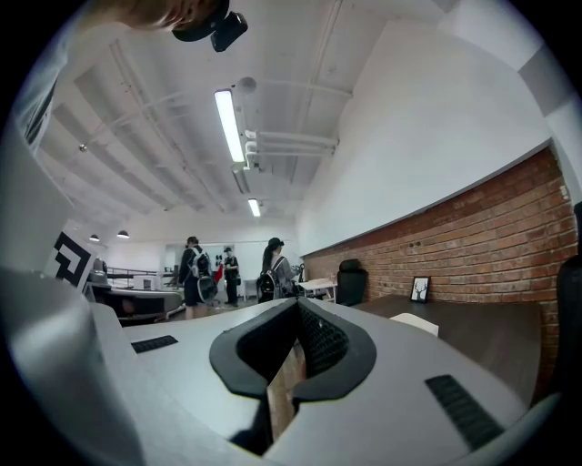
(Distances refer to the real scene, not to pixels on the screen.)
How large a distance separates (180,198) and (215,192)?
1.254m

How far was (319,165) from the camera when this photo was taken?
250.9cm

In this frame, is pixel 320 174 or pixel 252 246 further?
pixel 252 246

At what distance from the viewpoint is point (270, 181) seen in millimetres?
2547

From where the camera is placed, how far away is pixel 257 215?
4430mm

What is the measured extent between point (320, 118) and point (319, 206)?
5.047 feet

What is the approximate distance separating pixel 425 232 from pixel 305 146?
1746mm

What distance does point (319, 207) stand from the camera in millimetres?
2693

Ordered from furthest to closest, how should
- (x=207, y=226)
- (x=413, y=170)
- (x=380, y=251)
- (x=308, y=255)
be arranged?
(x=207, y=226), (x=308, y=255), (x=380, y=251), (x=413, y=170)

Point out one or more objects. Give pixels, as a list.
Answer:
- folder (414, 322)

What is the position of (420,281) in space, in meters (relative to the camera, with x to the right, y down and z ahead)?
(0.930, 0.377, 0.808)

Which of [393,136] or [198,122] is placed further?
[198,122]

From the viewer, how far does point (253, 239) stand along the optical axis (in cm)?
492.6

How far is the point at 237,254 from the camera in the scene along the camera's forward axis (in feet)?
15.503

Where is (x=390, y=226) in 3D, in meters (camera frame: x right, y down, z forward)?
(0.870, -0.058, 1.158)

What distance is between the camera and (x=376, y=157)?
1071mm

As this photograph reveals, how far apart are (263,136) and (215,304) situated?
451.6cm

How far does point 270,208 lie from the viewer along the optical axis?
476.4 cm
